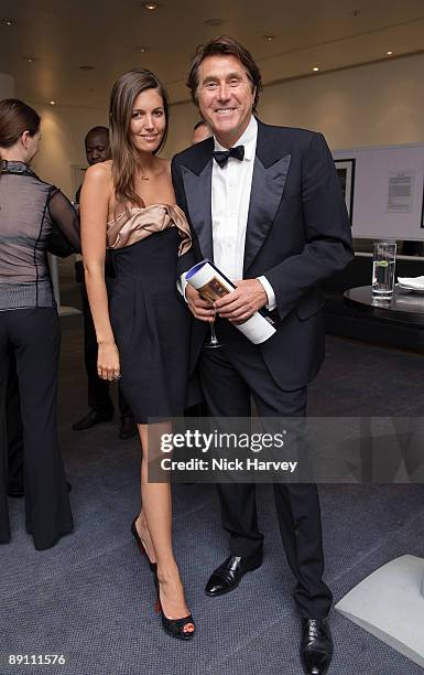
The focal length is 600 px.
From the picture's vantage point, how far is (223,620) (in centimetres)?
187

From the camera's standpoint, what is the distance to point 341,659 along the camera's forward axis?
1.71m

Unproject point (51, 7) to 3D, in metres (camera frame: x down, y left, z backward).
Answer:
(-3.42, 1.67, -6.23)

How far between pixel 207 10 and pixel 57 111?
24.3ft

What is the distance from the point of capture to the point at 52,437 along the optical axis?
7.66ft

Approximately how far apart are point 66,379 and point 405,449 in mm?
2645

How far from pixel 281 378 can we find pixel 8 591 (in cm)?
122

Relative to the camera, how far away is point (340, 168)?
18.6 ft

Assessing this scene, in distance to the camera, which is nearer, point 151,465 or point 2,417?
point 151,465

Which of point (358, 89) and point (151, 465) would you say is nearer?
point (151, 465)

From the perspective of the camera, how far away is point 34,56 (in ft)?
27.5

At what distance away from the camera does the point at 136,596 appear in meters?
2.01

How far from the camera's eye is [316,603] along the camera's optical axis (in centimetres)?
173

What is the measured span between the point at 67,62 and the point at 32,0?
2829mm

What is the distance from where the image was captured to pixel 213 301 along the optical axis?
1.57 metres

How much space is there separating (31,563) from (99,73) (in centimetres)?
885

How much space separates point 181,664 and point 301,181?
1.37m

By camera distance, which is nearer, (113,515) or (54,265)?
(113,515)

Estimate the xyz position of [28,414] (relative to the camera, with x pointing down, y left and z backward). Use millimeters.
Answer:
(293, 704, -2297)

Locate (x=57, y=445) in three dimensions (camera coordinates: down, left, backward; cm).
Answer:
(43, 61, -238)

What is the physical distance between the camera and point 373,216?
553 centimetres

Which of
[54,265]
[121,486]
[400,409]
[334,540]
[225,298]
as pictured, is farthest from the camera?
[54,265]

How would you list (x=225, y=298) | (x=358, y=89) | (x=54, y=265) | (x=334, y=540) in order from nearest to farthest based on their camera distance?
1. (x=225, y=298)
2. (x=334, y=540)
3. (x=54, y=265)
4. (x=358, y=89)
